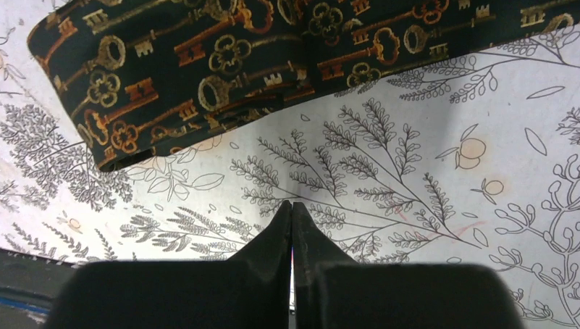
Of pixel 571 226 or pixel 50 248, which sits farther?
pixel 50 248

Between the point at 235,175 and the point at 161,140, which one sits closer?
the point at 161,140

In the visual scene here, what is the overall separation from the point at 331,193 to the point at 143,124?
8.7 cm

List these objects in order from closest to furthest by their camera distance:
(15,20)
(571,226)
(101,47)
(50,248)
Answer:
(101,47) → (571,226) → (15,20) → (50,248)

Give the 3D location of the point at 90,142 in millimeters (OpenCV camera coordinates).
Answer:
(-66, -7, 105)

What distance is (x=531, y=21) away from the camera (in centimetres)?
9.7

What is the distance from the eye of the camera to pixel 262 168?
15.2cm

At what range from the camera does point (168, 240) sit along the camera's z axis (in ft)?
0.621

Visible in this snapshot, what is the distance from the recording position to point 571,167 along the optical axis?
117 millimetres

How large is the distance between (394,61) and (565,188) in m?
0.086

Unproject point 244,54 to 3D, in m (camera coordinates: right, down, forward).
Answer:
(-0.012, -0.029, 0.084)

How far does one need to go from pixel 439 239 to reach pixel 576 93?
0.251ft

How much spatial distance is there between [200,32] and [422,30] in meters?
0.073

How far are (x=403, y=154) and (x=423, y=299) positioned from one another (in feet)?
0.354

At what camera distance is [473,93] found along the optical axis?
11.5 cm

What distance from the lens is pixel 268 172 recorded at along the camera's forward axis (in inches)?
5.97

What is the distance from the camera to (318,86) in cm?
12.1

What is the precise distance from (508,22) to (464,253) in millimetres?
99

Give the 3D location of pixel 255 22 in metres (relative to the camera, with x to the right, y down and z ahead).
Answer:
(-0.009, -0.038, 0.084)

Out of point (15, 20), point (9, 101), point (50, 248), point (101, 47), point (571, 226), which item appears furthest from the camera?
point (50, 248)

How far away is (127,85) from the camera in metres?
0.093

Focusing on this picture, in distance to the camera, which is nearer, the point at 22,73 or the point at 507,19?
the point at 507,19

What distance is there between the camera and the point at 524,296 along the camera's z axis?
14.6 cm
